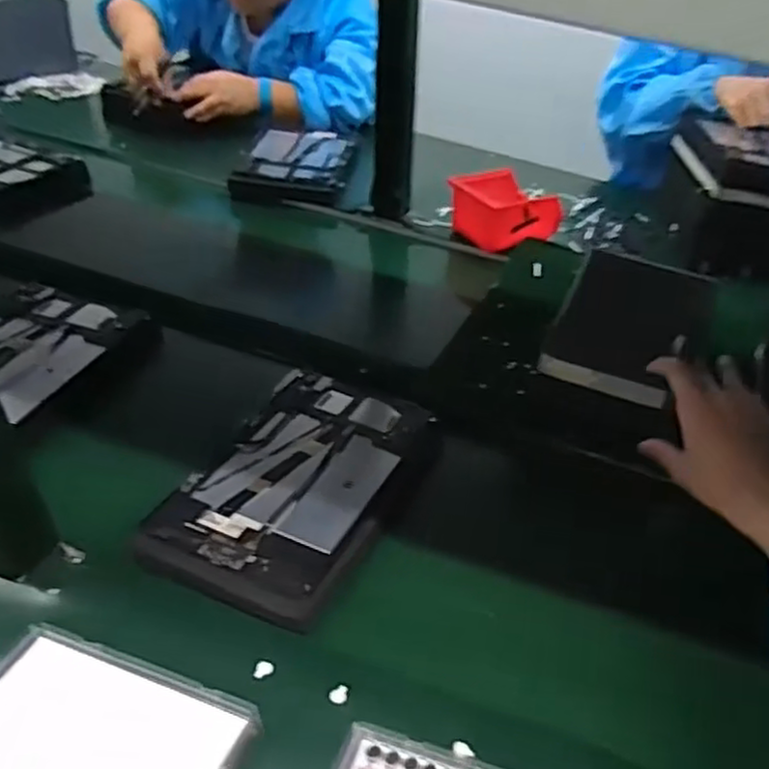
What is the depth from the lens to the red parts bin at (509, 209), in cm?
97.6
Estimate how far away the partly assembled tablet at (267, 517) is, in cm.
59.5
